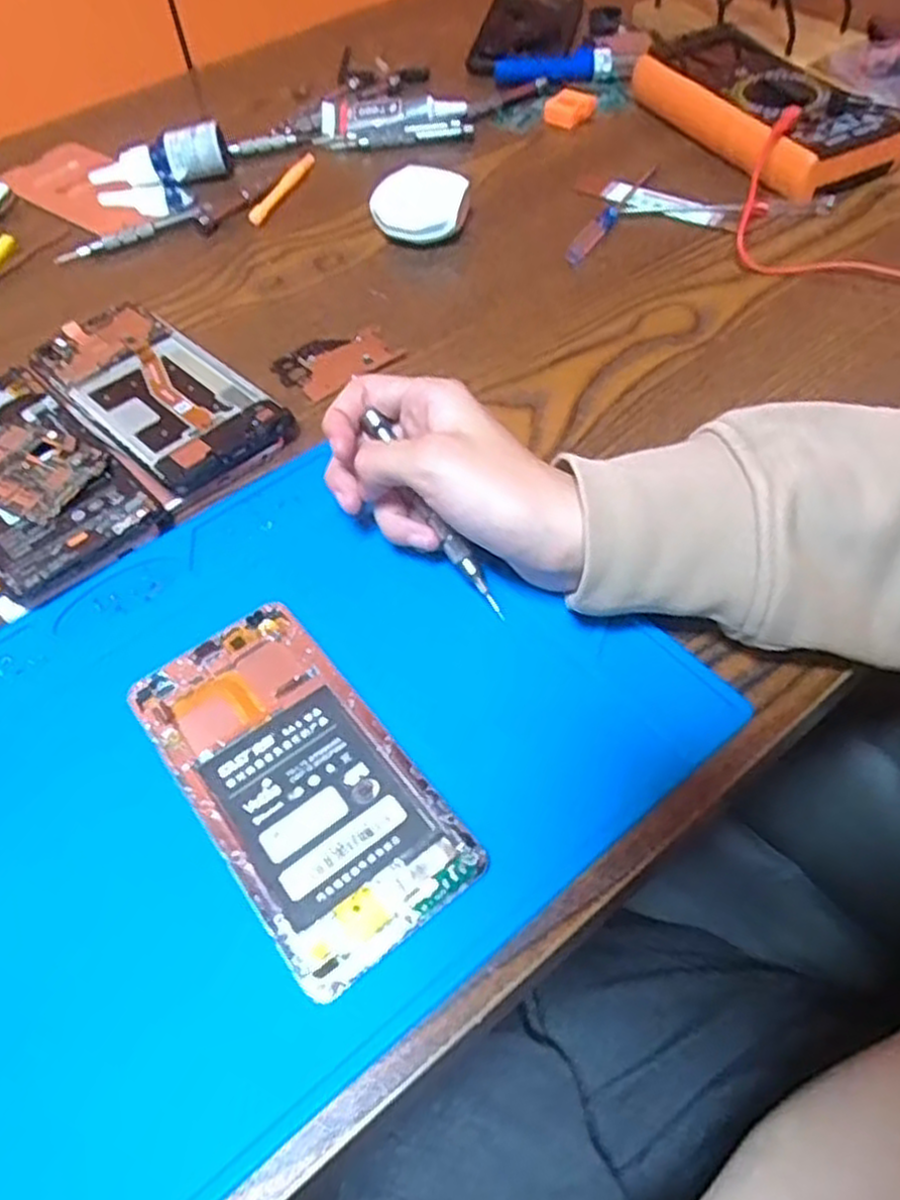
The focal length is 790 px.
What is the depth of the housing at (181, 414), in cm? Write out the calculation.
Edges: (72, 321), (243, 469)
Actual size across the view ≈ 11.6 cm
Size in the image = √((243 - 72)² + (469 - 321)²) = 226 px
Depth = focal length · actual size / size in the image = 790 · 11.6 / 226 = 40.5 cm
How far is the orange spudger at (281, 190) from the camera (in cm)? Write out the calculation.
Edges: (314, 155), (250, 224)
Actual size across the view ≈ 6.4 cm
Size in the image = √((314 - 250)² + (224 - 155)²) = 94 px
Depth = focal length · actual size / size in the image = 790 · 6.4 / 94 = 53.8 cm
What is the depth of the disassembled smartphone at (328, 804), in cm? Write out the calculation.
Edges: (177, 656), (405, 940)
Actual size across the view ≈ 13.2 cm
Size in the image = √((405 - 177)² + (940 - 656)²) = 364 px
Depth = focal length · actual size / size in the image = 790 · 13.2 / 364 = 28.6 cm
